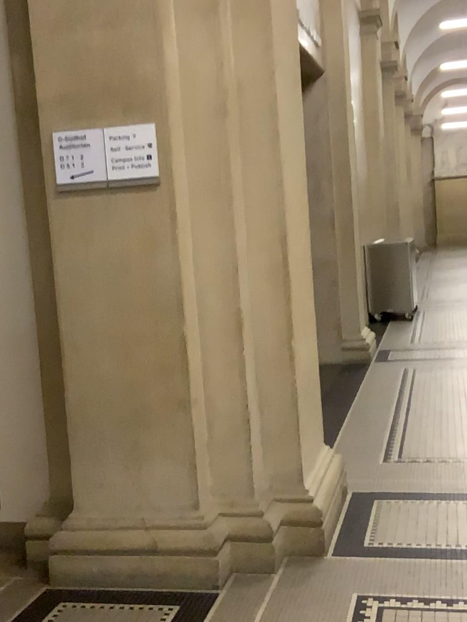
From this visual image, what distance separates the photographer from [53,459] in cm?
380

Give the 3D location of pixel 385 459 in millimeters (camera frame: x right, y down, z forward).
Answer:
(847, 831, 4729)

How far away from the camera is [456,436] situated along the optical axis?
4978 millimetres

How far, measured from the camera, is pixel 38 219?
368 cm

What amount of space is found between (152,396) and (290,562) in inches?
34.5

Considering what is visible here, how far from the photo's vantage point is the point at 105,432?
135 inches

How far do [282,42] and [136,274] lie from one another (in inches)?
44.7

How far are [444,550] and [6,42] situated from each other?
2837 millimetres

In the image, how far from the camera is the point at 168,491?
3448mm

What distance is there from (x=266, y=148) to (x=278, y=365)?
925mm

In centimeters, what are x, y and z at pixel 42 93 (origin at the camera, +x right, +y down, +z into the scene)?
(-76, -86, 333)

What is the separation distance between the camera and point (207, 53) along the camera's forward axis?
3336 millimetres

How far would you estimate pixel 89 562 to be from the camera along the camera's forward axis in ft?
11.1

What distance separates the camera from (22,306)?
12.5ft

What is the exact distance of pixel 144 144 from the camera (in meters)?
3.25

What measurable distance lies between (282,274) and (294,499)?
0.97m

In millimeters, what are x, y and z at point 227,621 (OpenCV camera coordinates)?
(-21, 1091, 2996)
